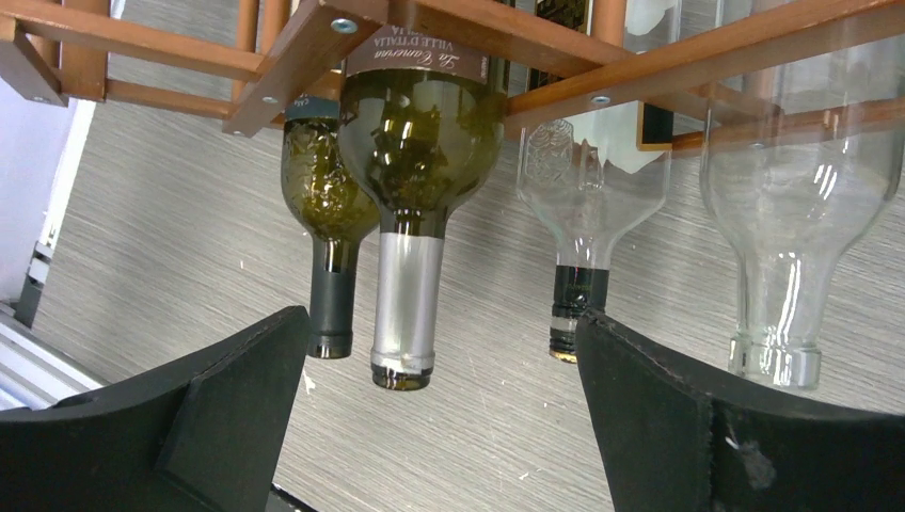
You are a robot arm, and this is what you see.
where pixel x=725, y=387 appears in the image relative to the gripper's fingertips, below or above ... below
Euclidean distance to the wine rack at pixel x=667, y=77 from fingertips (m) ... 0.112
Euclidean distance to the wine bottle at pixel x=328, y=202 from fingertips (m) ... 0.154
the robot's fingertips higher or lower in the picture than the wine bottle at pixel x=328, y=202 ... lower
